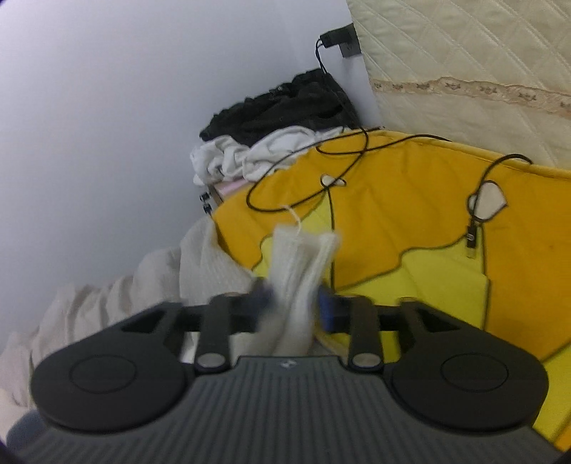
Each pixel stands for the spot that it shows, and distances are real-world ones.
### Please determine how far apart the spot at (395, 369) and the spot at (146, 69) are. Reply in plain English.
It comes to 84.1cm.

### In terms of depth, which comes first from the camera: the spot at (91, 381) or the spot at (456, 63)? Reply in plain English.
The spot at (91, 381) is nearer.

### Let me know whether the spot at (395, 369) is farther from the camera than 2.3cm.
Yes

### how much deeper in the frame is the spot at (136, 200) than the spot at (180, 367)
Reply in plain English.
By about 65.0cm.

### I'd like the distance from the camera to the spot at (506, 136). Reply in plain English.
Its depth is about 28.0cm.

